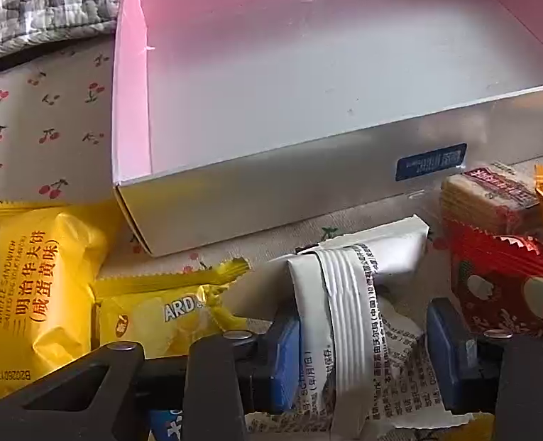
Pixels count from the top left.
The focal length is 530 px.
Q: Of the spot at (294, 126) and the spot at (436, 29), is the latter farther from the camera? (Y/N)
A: Y
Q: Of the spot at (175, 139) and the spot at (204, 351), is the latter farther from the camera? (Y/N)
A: N
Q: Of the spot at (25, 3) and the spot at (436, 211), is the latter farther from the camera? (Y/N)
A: N
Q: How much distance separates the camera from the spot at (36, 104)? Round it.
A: Roughly 12 inches from the viewpoint.
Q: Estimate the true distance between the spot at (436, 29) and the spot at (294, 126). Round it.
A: Roughly 5 inches.
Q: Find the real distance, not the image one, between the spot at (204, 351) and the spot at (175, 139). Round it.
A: My estimate is 7 inches.
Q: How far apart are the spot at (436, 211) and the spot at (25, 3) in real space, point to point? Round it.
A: My estimate is 12 inches.
